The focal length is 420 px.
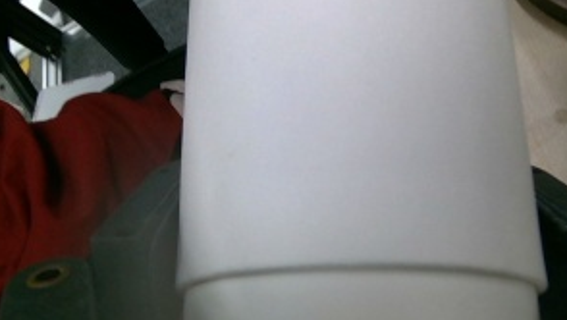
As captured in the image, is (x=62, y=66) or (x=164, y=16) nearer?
(x=164, y=16)

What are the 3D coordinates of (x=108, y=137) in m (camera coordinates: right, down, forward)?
(-0.132, -0.017, 0.325)

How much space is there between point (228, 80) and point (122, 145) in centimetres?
28.6

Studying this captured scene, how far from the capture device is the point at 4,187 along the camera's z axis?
27.8 centimetres

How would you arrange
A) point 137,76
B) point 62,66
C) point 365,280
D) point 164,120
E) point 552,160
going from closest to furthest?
point 365,280, point 552,160, point 164,120, point 137,76, point 62,66

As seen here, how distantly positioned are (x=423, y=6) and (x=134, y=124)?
0.31 meters

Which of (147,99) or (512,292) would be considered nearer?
(512,292)

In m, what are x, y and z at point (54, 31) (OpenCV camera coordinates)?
(-0.801, -0.451, 1.505)

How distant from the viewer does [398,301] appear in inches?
2.03

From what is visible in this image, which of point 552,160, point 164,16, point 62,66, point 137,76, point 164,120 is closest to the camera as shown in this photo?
point 552,160

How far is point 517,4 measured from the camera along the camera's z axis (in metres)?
0.18

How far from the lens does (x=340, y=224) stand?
53 millimetres

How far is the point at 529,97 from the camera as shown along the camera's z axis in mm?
169

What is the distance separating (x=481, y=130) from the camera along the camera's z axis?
0.193ft

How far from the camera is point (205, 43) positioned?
0.222ft

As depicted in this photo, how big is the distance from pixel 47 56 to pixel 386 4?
1696 mm

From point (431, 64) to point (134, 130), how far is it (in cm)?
31.2

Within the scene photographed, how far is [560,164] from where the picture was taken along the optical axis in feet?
0.52

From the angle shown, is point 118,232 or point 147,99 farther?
point 147,99

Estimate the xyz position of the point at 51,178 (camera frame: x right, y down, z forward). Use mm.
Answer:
(-152, 12, 281)

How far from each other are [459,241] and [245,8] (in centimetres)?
4.5

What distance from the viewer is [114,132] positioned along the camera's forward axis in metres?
0.33
